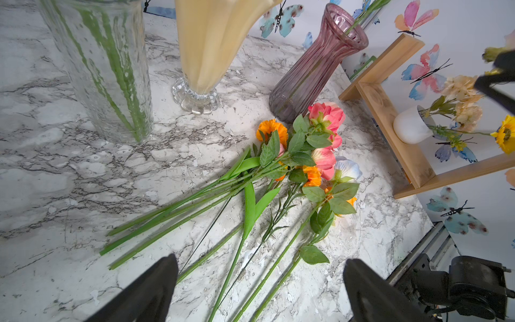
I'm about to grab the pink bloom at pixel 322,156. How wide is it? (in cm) Roughly 4.3 cm.
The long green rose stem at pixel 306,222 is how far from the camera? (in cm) Around 36.5 cm.
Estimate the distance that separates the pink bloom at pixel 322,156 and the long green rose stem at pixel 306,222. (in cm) roughly 12.9 cm
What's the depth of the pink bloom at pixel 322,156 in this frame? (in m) I'd estimate 0.366 m.
